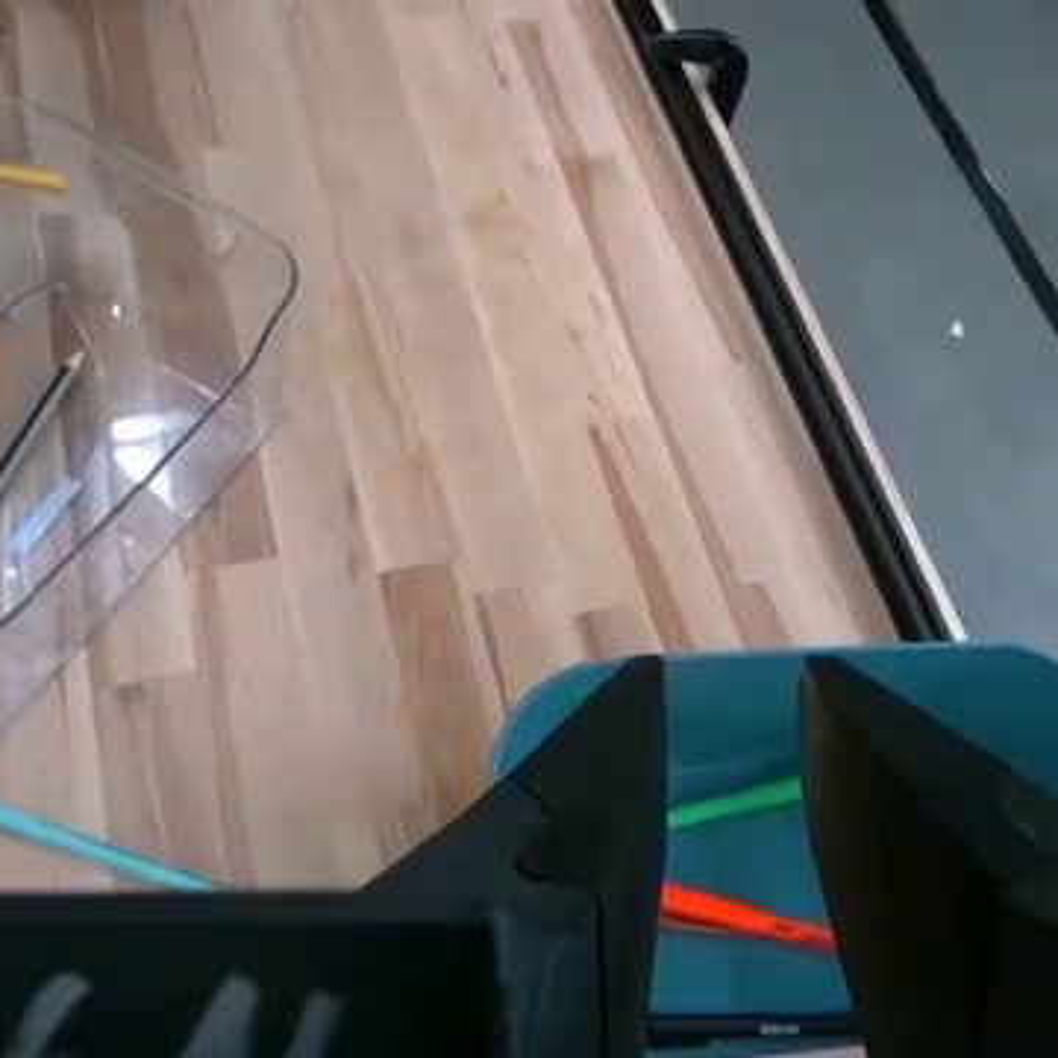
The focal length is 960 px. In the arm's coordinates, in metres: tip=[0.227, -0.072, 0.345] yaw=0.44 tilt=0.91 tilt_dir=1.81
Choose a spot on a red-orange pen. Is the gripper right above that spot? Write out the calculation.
Red-orange pen: pixel (730, 912)
Spot straight below the gripper: (466, 976)
Gap right in the image ~ 0.121 m
Gap up in the image ~ 0.031 m
Image right, in the arm's axes = (cos(yaw), sin(yaw)) = (cos(0.44), sin(0.44)) = (0.905, 0.426)
Image up, in the arm's axes = (-sin(yaw), cos(yaw)) = (-0.426, 0.905)
Move = gap right * image right + gap up * image up = 0.121 * (0.905, 0.426) + 0.031 * (-0.426, 0.905) = (0.096, 0.080) m
Target = tip + move = (0.227, -0.072) + (0.096, 0.080) = (0.323, 0.008) m
Distance to move = sqrt(0.096**2 + 0.080**2) = 0.125 m
Lined up (within 0.02 m)? 0.125 >= 0.02, so no
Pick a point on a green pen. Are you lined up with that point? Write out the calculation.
Green pen: pixel (736, 803)
Spot straight below the gripper: (466, 976)
Gap right in the image ~ 0.125 m
Gap up in the image ~ 0.082 m
Image right, in the arm's axes = (cos(yaw), sin(yaw)) = (cos(0.44), sin(0.44)) = (0.905, 0.426)
Image up, in the arm's axes = (-sin(yaw), cos(yaw)) = (-0.426, 0.905)
Move = gap right * image right + gap up * image up = 0.125 * (0.905, 0.426) + 0.082 * (-0.426, 0.905) = (0.078, 0.127) m
Target = tip + move = (0.227, -0.072) + (0.078, 0.127) = (0.305, 0.055) m
Distance to move = sqrt(0.078**2 + 0.127**2) = 0.149 m
Lined up (within 0.02 m)? 0.149 >= 0.02, so no
